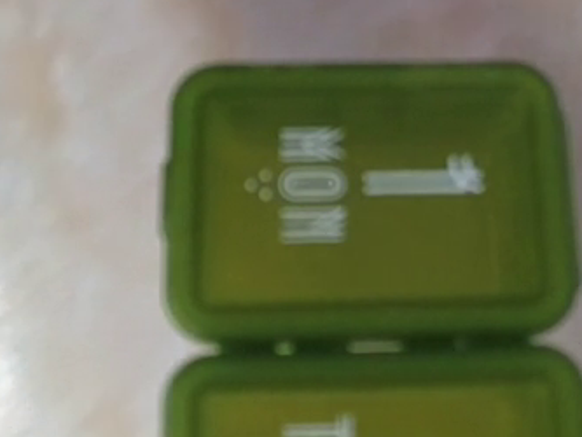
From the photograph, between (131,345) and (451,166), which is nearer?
(451,166)

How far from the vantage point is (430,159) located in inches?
3.38

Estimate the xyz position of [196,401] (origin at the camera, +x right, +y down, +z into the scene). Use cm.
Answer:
(-0.9, 1.6, 8.0)

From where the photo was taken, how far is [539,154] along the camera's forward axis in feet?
0.28

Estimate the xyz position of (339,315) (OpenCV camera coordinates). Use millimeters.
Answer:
(4, 9, 82)

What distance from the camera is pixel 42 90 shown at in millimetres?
235

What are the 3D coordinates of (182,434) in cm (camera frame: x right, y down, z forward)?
(-1.0, 1.9, 8.0)

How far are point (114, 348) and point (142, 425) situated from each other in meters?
0.02

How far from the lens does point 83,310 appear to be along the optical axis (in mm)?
214

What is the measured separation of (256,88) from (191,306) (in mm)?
23

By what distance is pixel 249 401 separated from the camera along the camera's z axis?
0.08 meters

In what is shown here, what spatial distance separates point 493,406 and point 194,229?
0.03 meters

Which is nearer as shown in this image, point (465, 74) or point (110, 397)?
point (465, 74)

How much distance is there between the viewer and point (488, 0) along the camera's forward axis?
0.22 metres

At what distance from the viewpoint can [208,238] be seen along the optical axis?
0.08m

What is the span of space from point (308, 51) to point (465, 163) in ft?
0.47

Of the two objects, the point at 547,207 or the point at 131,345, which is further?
the point at 131,345

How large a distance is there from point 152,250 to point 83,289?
0.064ft

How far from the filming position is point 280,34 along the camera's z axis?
227 mm

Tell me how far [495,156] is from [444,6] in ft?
0.48

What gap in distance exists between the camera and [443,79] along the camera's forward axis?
0.09 meters
